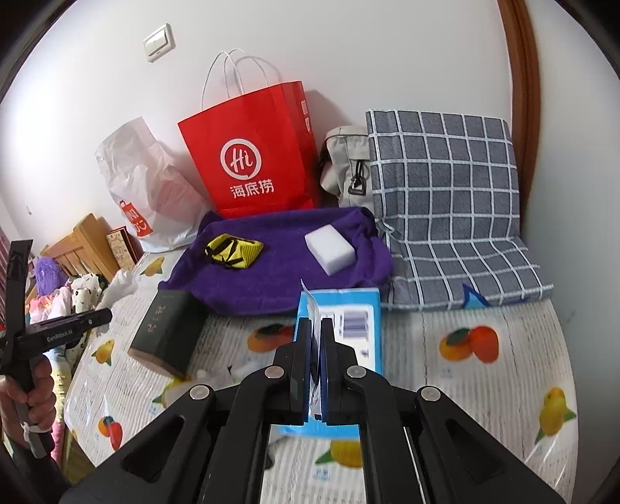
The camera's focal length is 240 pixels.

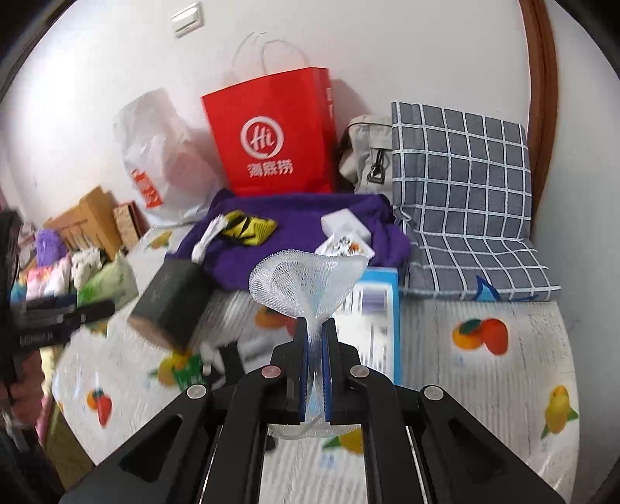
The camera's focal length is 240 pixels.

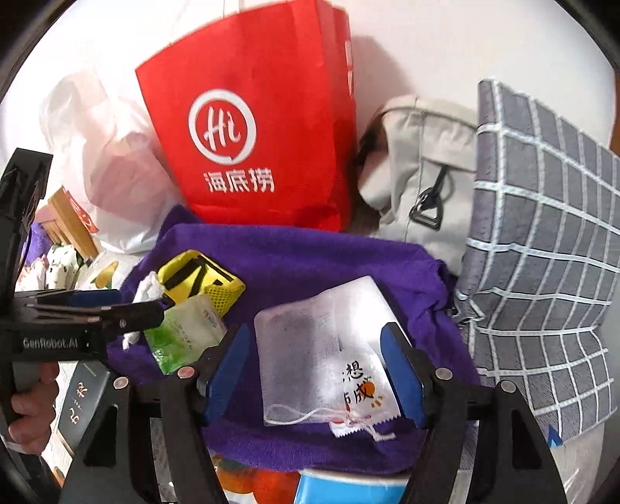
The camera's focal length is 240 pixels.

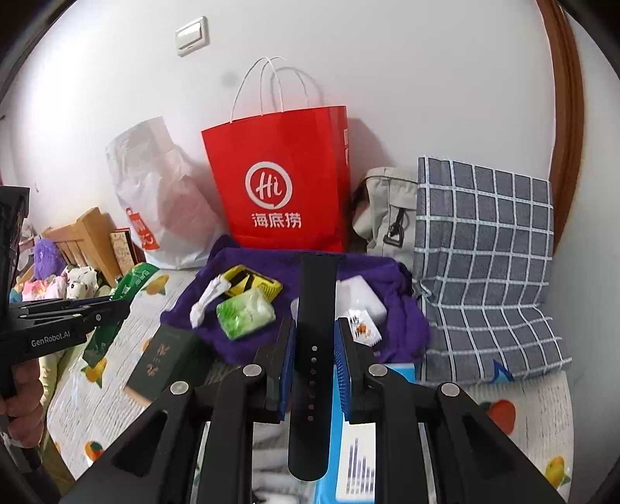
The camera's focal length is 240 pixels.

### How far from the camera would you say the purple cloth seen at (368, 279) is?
14 inches

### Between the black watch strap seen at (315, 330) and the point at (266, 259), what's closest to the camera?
the black watch strap seen at (315, 330)

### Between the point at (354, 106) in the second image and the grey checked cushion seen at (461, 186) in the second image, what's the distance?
11 inches

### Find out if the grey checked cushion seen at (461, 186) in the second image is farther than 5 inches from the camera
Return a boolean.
true

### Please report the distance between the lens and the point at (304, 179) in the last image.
14 inches

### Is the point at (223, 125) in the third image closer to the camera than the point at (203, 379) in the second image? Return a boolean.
true

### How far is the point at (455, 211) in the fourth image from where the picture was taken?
11 inches

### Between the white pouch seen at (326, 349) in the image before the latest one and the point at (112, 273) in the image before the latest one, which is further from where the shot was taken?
the point at (112, 273) in the image before the latest one

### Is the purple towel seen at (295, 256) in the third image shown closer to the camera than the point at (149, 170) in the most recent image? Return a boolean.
true

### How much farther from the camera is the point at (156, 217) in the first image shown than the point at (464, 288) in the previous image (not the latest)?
10 inches

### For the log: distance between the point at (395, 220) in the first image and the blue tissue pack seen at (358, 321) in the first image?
7 inches

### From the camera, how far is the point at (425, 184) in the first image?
12 inches

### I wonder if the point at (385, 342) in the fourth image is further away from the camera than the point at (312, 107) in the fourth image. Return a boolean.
false

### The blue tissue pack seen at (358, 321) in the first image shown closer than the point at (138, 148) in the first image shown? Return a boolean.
true

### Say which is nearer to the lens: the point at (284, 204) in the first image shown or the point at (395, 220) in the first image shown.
the point at (395, 220) in the first image shown

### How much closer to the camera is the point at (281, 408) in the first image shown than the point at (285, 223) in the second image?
15 inches

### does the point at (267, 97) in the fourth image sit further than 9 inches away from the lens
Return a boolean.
true

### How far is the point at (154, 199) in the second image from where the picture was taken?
17 inches

